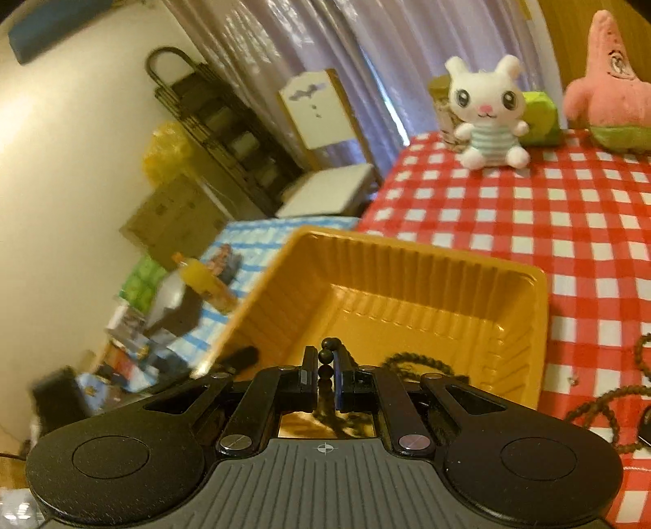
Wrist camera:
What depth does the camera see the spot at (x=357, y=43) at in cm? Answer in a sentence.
The camera sees the spot at (x=357, y=43) at a depth of 114.0 centimetres.
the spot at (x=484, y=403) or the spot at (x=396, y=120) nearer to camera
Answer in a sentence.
Looking at the spot at (x=484, y=403) and the spot at (x=396, y=120), what sits nearer the lens is the spot at (x=484, y=403).
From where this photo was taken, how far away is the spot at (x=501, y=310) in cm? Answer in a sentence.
The camera is separated from the spot at (x=501, y=310) by 25.8 centimetres.
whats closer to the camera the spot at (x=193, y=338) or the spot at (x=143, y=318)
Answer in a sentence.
Weighing the spot at (x=193, y=338) against the spot at (x=143, y=318) for camera distance, the nearer is the spot at (x=193, y=338).
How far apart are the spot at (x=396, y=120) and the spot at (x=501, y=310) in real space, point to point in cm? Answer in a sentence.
The spot at (x=396, y=120) and the spot at (x=501, y=310) sit about 147.5 centimetres from each other.
